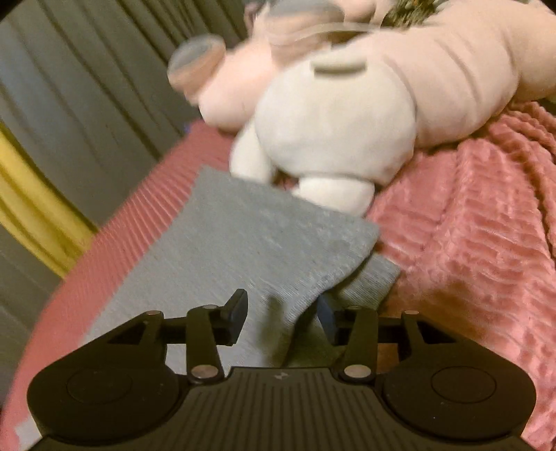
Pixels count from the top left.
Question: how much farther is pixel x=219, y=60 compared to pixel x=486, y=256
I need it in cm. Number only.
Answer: 16.7

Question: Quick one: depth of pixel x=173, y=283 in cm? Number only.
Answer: 25.0

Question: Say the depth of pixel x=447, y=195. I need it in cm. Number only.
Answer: 18.5

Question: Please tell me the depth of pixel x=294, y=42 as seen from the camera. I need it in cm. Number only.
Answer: 21.3

